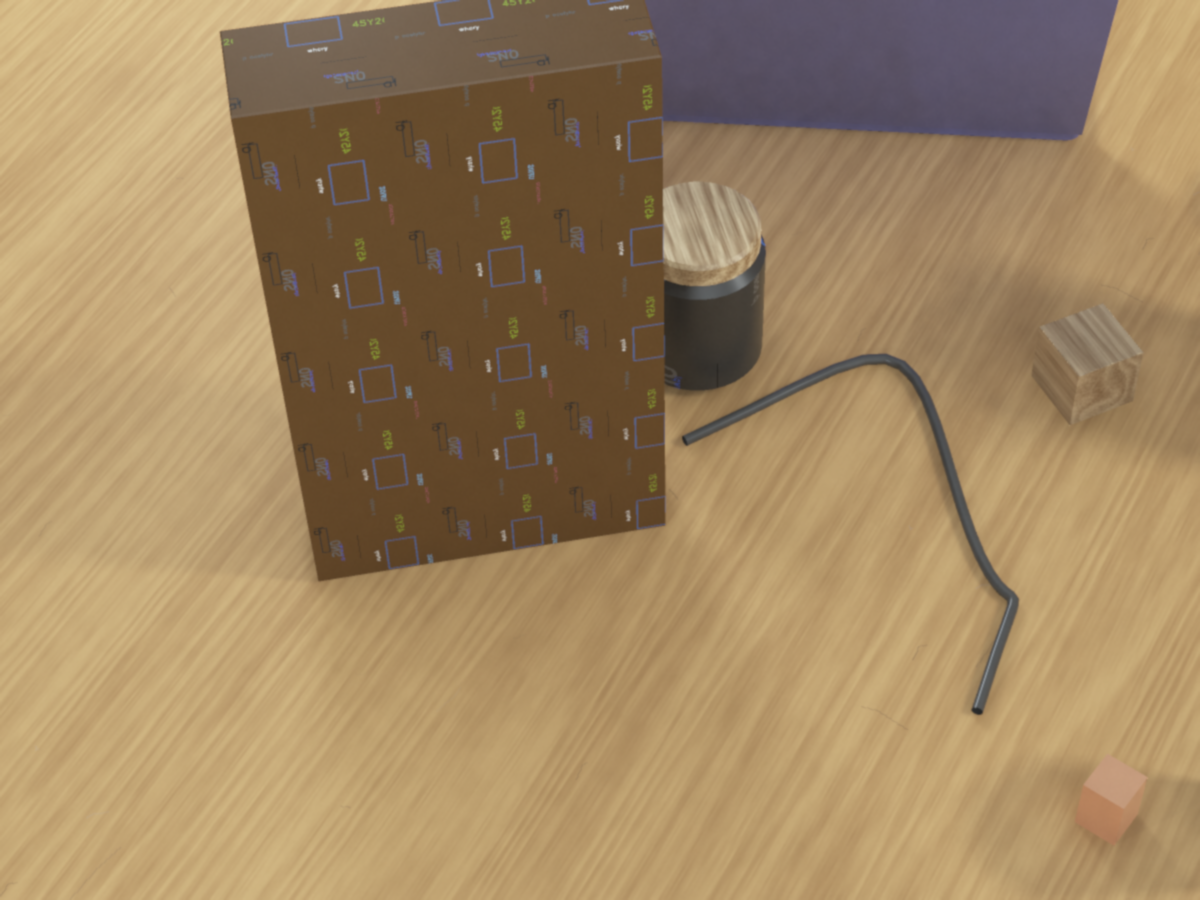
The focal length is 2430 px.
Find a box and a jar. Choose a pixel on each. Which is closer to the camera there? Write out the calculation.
Box: pixel (461, 270), depth ≈ 107.3 cm
Jar: pixel (711, 285), depth ≈ 123.6 cm
Compare the depths: 107.3 < 123.6
Answer: box
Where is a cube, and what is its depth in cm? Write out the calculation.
Position in the image: (1086, 363)
Opposite edges: (1037, 382), (1136, 344)
Apparent size = sqrt((1136 - 1037)^2 + (382 - 344)^2) = 106 px
True size ≈ 5.7 cm
Depth = focal length * true size / apparent size = 2430 * 5.7 / 106 = 130.7 cm
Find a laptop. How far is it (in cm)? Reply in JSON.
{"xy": [884, 64], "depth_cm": 135.1}
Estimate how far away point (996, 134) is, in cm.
141.5
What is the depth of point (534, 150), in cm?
102.7
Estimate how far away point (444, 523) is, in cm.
120.5
